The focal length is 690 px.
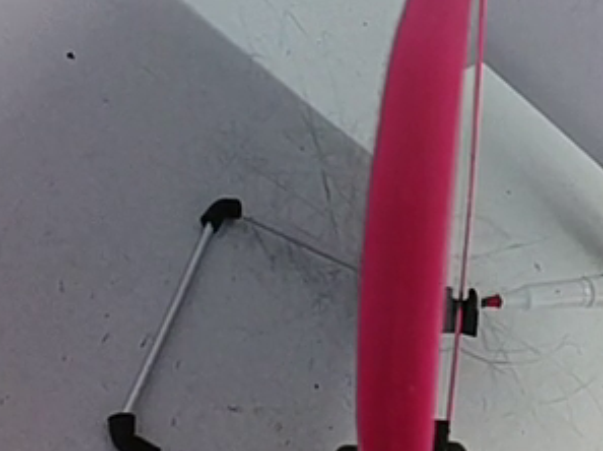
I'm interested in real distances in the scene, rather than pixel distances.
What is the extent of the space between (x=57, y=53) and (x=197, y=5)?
13.0 centimetres

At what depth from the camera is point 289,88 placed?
475 mm

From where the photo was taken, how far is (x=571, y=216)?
0.581 metres

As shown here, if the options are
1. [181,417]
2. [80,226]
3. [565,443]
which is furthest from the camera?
[565,443]

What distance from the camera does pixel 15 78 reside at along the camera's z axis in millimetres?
351

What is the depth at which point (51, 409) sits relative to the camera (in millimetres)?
270

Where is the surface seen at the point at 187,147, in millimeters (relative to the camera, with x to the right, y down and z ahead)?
(-65, -44, 392)

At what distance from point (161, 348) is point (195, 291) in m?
0.038

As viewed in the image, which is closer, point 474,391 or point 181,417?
point 181,417

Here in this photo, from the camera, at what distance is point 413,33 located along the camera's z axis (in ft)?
0.186

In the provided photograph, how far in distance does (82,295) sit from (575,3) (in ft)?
1.797

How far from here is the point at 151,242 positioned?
13.56 inches

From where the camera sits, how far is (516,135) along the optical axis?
614 mm

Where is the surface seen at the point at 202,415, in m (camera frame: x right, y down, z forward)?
(-0.046, 0.086, 0.306)

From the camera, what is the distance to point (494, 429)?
0.389 meters

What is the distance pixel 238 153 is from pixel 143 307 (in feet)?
0.420

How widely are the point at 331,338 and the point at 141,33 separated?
223 mm

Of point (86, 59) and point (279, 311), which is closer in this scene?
point (279, 311)

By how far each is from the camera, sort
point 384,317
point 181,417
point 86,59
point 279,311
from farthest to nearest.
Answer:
point 86,59, point 279,311, point 181,417, point 384,317

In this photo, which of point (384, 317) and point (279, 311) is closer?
point (384, 317)

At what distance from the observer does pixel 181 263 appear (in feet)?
1.143

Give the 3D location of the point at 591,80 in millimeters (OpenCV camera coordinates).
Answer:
(300, -146, 659)

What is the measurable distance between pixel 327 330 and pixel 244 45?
0.216m
